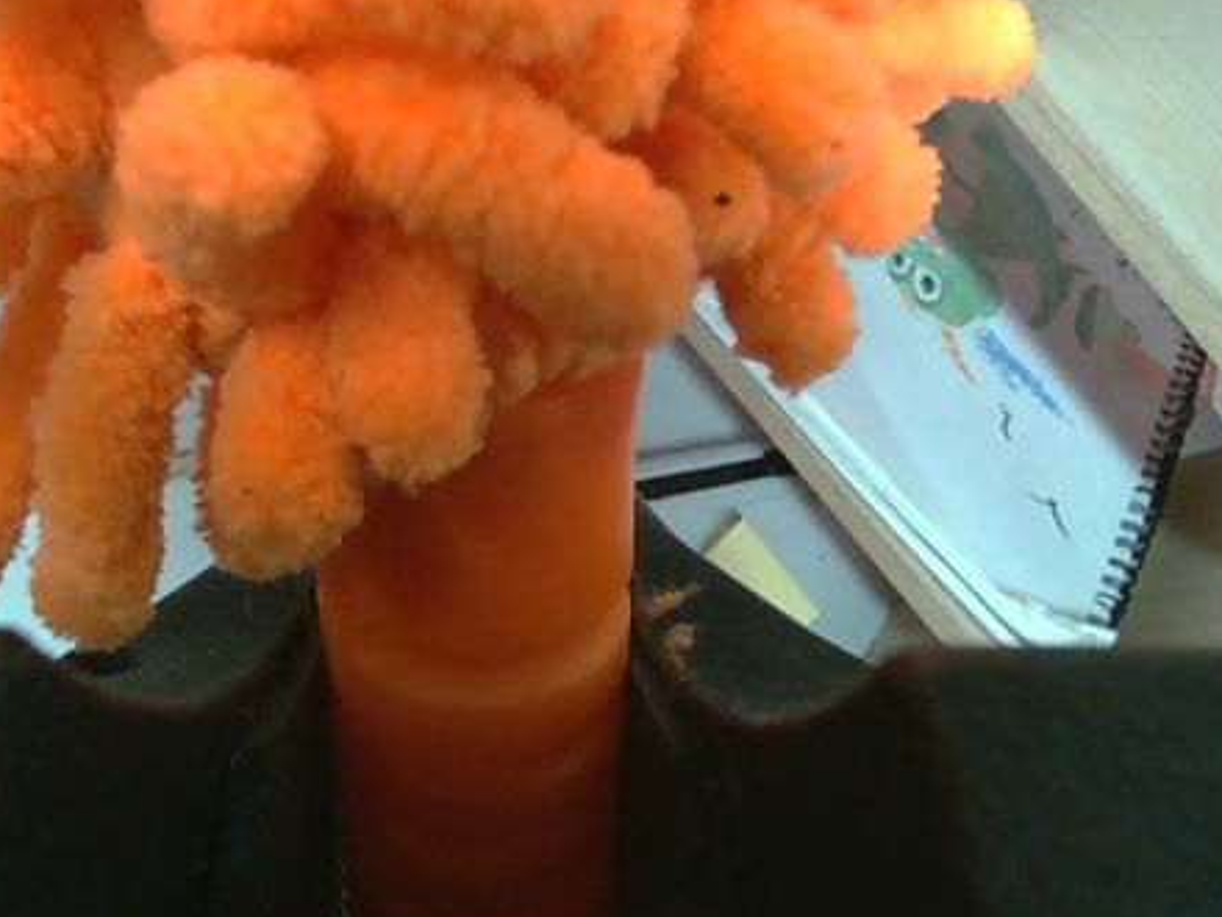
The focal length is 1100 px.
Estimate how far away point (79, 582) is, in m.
0.062
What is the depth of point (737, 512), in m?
0.465
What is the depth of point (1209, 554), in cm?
34.9
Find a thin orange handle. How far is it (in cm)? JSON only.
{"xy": [476, 632], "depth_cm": 7.3}
